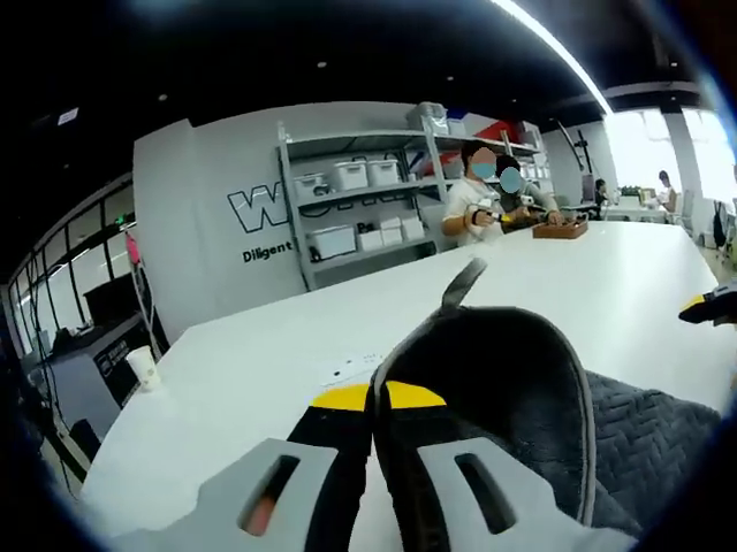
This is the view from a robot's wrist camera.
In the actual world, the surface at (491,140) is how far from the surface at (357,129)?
approx 190 cm
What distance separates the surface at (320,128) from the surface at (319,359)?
It comes to 277 cm.
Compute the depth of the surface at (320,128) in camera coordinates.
It's about 240 cm away.
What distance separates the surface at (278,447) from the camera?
Maybe 6 cm.
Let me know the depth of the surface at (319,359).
Estimated at 39 cm.
